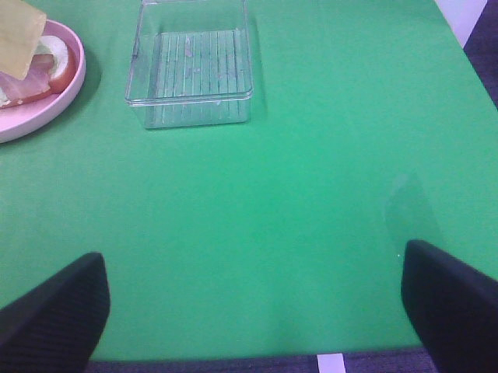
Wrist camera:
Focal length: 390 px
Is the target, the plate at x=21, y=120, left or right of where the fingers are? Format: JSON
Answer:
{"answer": "left"}
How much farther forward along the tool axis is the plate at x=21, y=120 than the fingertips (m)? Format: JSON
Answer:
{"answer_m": 0.334}
